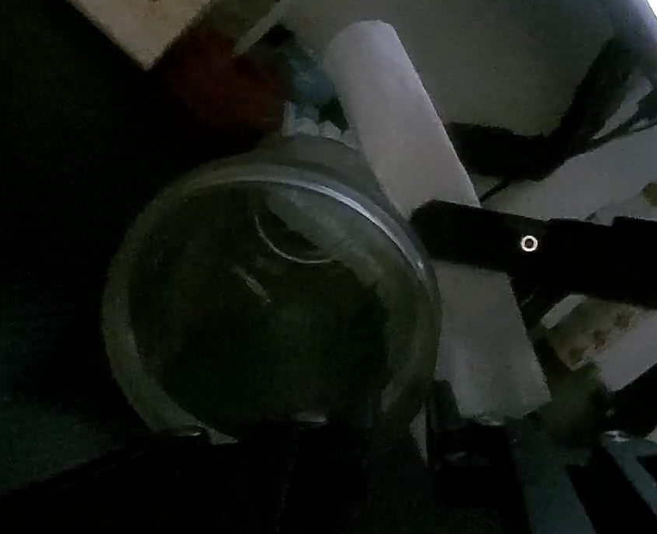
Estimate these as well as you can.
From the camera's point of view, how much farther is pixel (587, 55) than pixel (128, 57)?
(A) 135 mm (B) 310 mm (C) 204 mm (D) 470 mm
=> B
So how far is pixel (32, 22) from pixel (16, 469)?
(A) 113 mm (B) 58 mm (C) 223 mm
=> C
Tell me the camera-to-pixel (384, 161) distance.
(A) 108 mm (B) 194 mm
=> B
